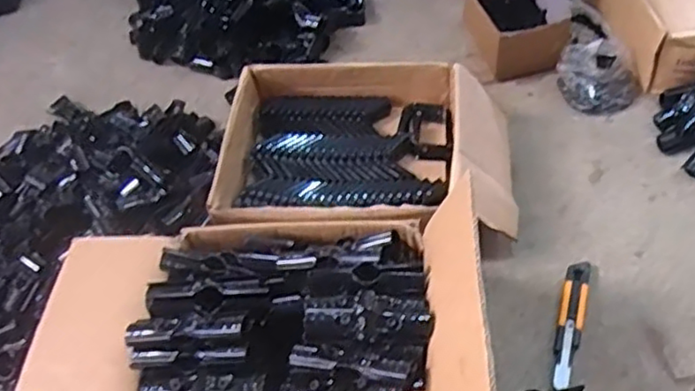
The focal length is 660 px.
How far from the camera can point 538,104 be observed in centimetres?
109.6

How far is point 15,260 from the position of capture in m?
0.927

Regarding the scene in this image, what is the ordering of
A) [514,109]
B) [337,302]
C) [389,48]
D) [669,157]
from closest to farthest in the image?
[337,302], [669,157], [514,109], [389,48]

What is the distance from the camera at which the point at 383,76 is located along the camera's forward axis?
1.013 metres

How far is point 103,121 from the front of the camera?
112.4 cm

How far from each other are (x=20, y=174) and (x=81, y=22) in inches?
17.45

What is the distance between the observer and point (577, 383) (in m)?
0.796

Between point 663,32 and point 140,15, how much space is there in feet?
3.010

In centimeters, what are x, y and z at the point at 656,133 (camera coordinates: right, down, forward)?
(48.8, -9.8, 100.7)

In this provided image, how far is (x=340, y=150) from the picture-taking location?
3.297ft

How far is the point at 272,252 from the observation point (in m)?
0.846

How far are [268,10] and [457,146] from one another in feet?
1.706

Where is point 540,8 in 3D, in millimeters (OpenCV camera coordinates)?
(356, -345, 1194)

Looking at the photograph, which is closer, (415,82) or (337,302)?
(337,302)

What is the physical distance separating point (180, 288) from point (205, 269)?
3.5 cm

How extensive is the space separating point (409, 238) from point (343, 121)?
0.955ft

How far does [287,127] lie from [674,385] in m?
0.665

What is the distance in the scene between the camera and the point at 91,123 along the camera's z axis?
114.0 centimetres

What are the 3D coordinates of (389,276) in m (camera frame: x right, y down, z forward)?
(0.048, 0.092, 0.745)

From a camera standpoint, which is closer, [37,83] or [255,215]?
[255,215]

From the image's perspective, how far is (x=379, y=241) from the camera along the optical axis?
30.75 inches

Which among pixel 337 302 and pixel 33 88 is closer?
pixel 337 302

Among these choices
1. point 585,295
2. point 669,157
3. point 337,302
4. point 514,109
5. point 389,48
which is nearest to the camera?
point 337,302
